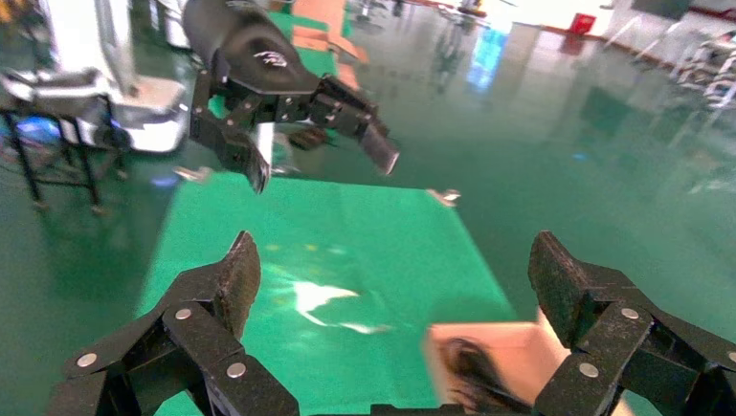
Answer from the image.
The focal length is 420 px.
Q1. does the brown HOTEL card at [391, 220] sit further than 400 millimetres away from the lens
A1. I don't see a brown HOTEL card.

Q2. Does the camera see the spot at pixel [7, 230] at a greater distance than the spot at pixel [83, 186]?
A2. No

Q3. distance from the spot at pixel [510, 390] to the spot at pixel [270, 303]? Answer in a sentence.
A3. The distance of the spot at pixel [510, 390] from the spot at pixel [270, 303] is about 371 millimetres.

Q4. Find any box and give the pixel.
A4. [534, 354]

